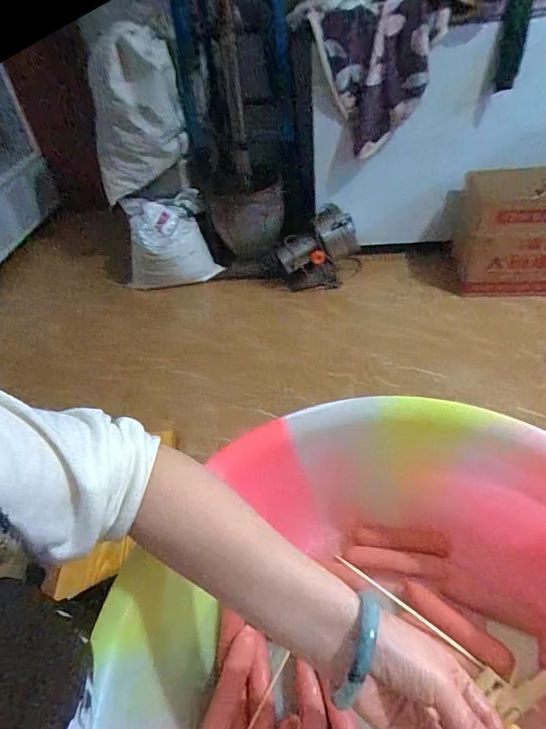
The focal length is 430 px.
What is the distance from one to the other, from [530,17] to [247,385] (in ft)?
4.705

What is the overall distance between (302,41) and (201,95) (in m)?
0.430

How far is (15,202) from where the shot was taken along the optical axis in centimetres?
188.2

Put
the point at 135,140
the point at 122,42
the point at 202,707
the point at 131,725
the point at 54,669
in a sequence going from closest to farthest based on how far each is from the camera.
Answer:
the point at 54,669 < the point at 131,725 < the point at 202,707 < the point at 122,42 < the point at 135,140

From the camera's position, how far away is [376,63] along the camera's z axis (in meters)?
1.346

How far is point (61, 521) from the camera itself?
0.920 feet

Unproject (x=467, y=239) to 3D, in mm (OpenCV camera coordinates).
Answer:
(754, -483, 1662)

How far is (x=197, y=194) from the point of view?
168.9 cm

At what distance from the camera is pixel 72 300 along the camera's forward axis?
1908mm

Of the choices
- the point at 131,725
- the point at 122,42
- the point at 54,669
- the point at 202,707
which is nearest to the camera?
the point at 54,669

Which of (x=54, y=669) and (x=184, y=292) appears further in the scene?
(x=184, y=292)

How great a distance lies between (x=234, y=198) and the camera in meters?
1.695

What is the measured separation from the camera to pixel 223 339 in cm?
162.8

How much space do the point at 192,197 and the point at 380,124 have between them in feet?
2.451

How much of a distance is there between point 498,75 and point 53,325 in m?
1.988

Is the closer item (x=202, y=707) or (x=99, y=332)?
(x=202, y=707)

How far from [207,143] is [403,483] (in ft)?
5.029

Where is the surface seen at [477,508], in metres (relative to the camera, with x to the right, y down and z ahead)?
(0.199, 0.140, 0.417)

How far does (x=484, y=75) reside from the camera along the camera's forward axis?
1553 millimetres

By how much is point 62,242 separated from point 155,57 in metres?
0.955

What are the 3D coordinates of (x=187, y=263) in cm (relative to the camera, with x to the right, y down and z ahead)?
(-35.8, -42.2, 178.1)

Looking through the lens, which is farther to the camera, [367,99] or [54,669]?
[367,99]

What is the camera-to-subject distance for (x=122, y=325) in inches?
70.16
